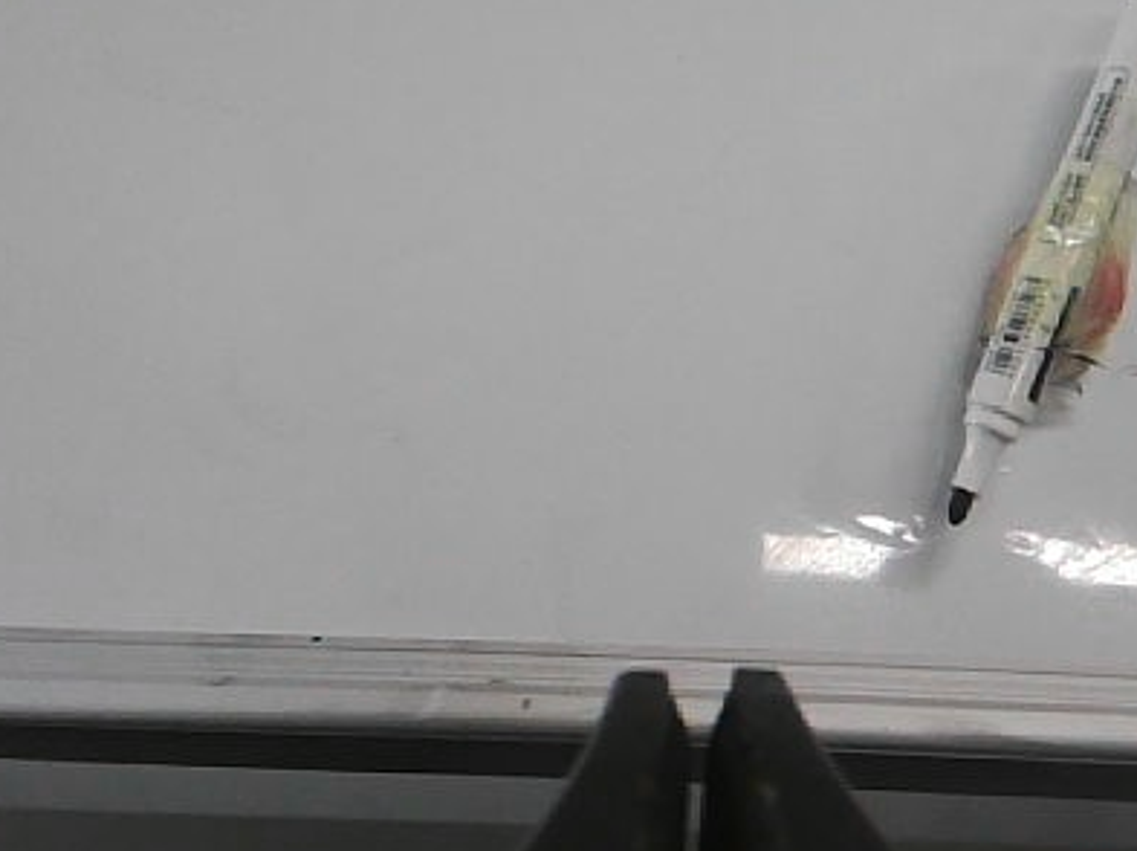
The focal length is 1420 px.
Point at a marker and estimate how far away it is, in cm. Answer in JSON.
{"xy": [1077, 209], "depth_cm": 31.8}
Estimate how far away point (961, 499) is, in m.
0.31
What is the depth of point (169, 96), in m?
0.34
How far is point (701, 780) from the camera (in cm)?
11.4
